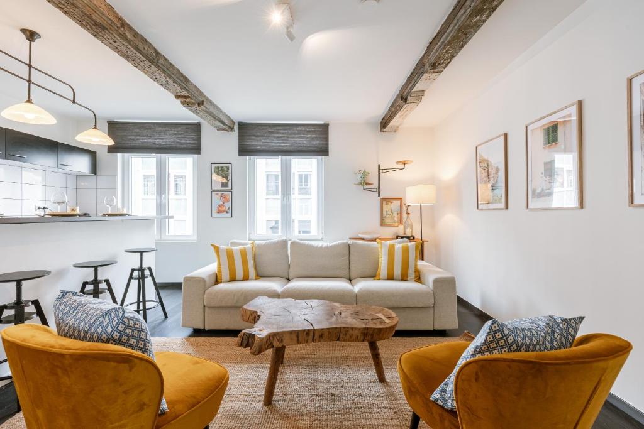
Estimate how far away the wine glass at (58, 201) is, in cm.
254.7
